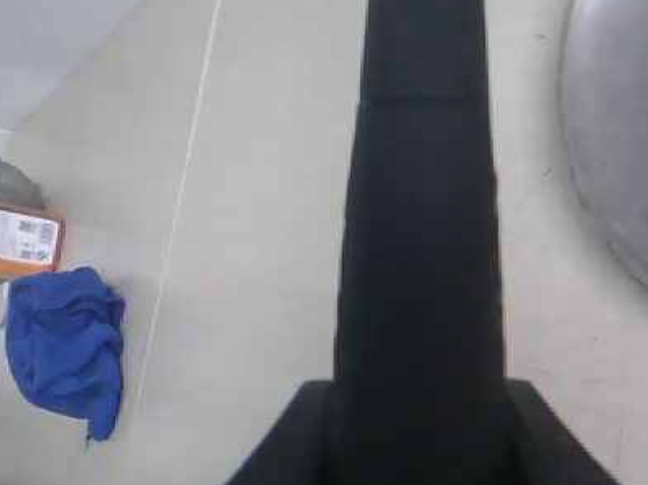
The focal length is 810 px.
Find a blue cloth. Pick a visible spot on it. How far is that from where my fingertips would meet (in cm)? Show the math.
Where the fingertips would meet: at (416, 440), depth ≈ 12.0 cm
Blue cloth: at (64, 314), depth ≈ 74.5 cm
Ahead = object depth - fingertip depth = 74.5 - 12.0 = 62.5 cm
Right of the fingertips ≈ -31.3 cm
Down from the fingertips ≈ 5.9 cm
Straight-line distance = √(ahead² + right² + down²) = √(62.5² + (-31.3)² + 5.9²) = 70.1 cm
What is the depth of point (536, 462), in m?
0.091
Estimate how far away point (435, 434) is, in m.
0.086
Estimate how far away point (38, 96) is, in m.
1.473
